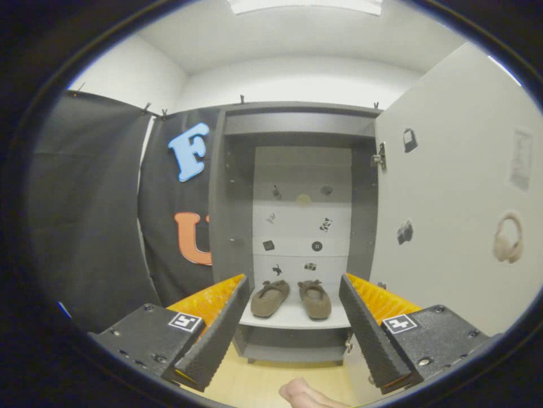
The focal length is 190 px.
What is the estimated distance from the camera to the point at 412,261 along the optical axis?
0.678 ft

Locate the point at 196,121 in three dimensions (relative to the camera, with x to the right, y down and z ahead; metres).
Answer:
(-0.451, -0.547, 0.922)

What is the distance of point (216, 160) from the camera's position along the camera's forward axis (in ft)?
1.25

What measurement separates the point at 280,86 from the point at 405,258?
5.266 ft

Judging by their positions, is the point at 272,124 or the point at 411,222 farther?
the point at 272,124

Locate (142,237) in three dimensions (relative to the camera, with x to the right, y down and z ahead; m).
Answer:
(-0.786, 0.216, 0.904)

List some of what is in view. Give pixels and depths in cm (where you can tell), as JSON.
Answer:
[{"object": "light wooden floor", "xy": [261, 385]}, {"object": "cabinet door", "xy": [459, 204]}, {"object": "shoe cabinet", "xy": [294, 226], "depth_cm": 63.5}]

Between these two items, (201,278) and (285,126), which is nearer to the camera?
(285,126)

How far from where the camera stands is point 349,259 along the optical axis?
1.875ft

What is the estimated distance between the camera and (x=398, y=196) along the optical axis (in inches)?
10.57

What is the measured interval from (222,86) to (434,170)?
73.02 inches

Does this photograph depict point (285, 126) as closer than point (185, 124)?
Yes

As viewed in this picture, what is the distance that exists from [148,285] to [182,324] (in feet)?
3.83

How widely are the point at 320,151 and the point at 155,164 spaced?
926 mm

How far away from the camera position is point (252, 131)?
397 mm

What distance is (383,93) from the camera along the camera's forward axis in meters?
1.05

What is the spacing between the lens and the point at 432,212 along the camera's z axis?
17.4 centimetres

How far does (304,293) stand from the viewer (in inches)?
20.34
